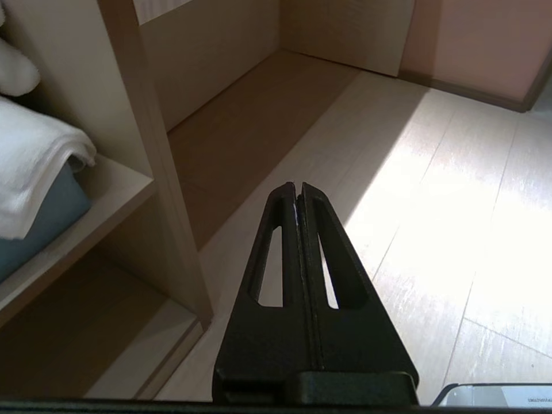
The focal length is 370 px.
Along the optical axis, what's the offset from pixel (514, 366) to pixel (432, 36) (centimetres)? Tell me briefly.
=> The depth of pixel (432, 36) exceeds that of pixel (514, 366) by 59.5 cm.
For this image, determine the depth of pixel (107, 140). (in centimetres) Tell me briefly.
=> Pixel (107, 140) sits 45.9 cm from the camera.
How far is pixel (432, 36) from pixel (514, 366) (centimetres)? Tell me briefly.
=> The distance separating pixel (432, 36) and pixel (514, 366) is roughly 109.3 cm.
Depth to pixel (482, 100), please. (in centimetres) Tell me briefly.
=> Pixel (482, 100) has a depth from the camera of 137.2 cm.
